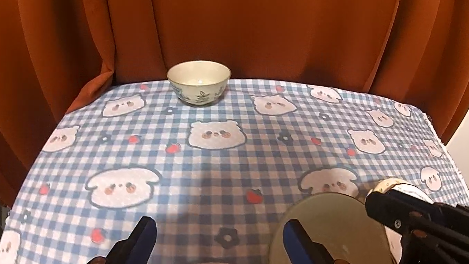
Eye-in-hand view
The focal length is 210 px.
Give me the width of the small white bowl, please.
The width across the small white bowl works out to 10.3 centimetres.
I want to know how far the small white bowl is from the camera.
Seen from the camera, the small white bowl lies at a depth of 42.5 centimetres.
